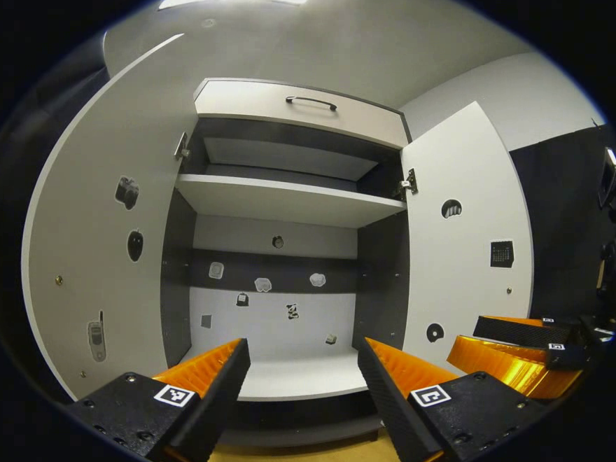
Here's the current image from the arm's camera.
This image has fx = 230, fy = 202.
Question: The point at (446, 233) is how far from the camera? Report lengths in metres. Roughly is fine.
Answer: 0.32 m.

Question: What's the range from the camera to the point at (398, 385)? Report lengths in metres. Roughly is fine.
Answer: 0.08 m.

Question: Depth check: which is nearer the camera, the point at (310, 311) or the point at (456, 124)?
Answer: The point at (456, 124).

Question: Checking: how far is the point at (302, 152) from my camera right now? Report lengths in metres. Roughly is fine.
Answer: 0.53 m.

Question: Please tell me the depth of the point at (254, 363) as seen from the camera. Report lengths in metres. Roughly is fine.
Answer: 0.50 m.

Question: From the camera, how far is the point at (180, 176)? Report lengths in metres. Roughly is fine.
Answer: 0.33 m.

